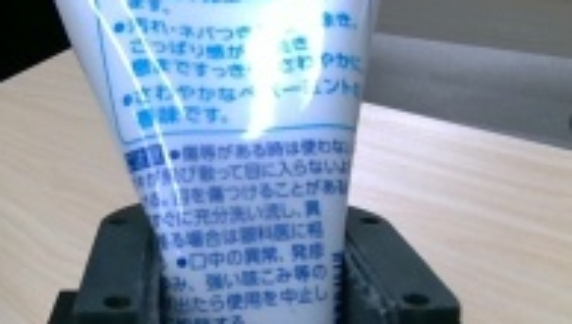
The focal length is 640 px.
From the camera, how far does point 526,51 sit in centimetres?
153.6

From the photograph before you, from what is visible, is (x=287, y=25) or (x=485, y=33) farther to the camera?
(x=485, y=33)

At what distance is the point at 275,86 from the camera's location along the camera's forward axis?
8.9 centimetres

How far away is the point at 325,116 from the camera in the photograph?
0.299 feet

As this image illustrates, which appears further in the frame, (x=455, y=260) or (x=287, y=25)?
(x=455, y=260)

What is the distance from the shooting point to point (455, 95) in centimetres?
170.4

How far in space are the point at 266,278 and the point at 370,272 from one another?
0.014 meters

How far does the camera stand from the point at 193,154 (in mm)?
86

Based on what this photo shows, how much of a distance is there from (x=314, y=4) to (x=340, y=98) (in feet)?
0.044

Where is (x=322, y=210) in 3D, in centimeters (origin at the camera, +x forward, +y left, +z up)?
(9.0, -0.5, -0.7)

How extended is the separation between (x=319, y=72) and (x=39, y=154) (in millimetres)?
416

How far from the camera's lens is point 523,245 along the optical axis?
0.344 meters

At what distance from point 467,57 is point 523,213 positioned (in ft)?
4.407

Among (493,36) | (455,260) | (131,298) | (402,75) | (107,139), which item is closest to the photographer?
(131,298)

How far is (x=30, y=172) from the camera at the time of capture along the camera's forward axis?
0.441 meters

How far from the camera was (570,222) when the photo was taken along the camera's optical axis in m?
0.358

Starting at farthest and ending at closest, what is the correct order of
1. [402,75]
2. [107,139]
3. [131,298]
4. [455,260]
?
[402,75] → [107,139] → [455,260] → [131,298]

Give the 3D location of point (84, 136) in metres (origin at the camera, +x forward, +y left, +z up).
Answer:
(0.481, 0.156, 0.020)

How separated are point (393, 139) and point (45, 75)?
0.343m

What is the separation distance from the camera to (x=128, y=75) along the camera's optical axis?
3.44 inches

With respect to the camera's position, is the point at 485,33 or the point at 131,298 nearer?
the point at 131,298

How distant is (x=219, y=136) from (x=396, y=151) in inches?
13.85

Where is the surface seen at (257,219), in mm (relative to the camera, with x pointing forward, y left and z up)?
(87, 4, -8)
